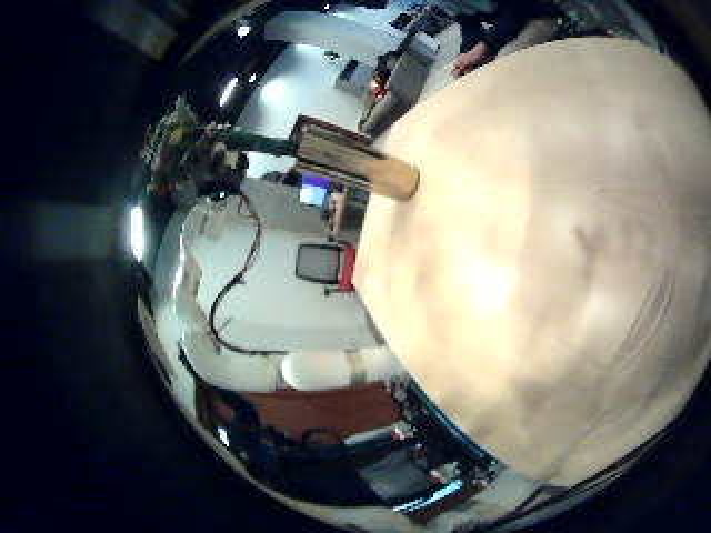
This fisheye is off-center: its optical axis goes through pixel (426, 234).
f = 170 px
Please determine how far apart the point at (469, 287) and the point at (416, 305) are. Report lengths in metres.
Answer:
0.139 m
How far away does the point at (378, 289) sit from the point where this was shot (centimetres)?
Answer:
47.6 cm
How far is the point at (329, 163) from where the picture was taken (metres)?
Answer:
0.287 m
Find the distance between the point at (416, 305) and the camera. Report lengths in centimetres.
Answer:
32.8 cm
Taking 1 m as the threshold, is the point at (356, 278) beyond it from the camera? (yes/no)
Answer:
no
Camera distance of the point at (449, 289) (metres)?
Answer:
0.270 m
